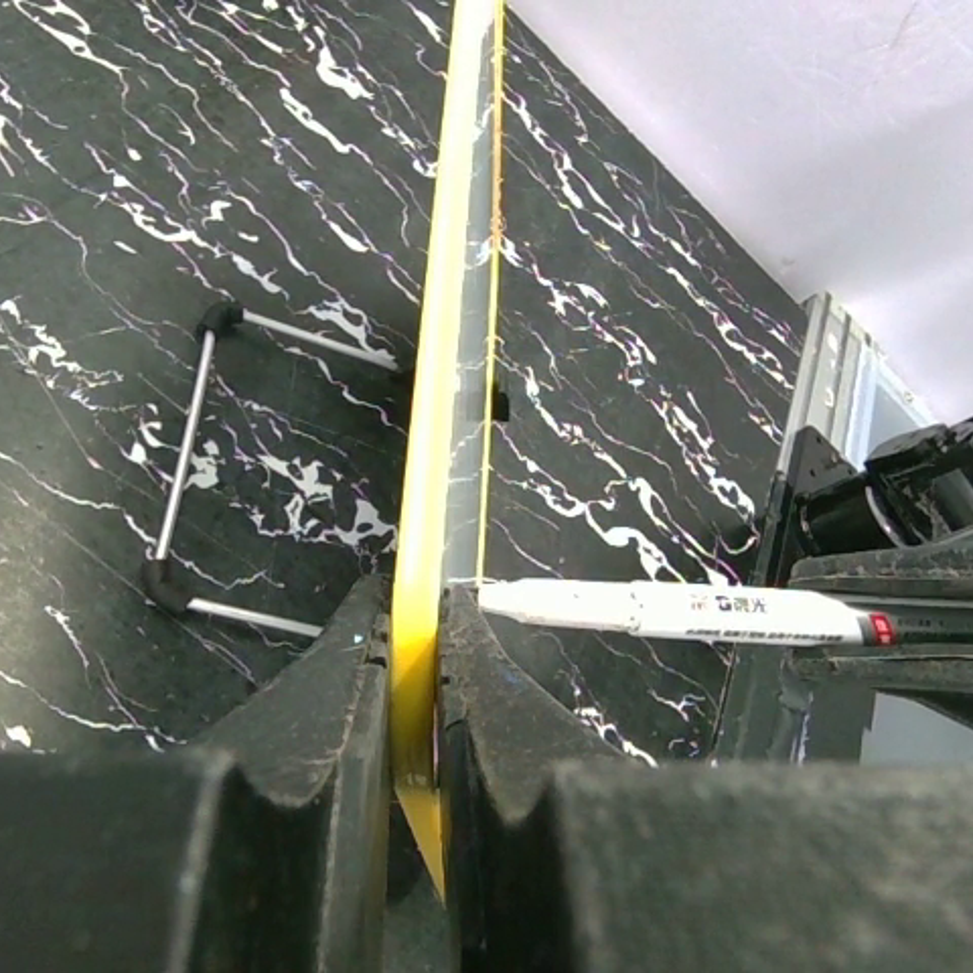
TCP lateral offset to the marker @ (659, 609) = right 4 cm
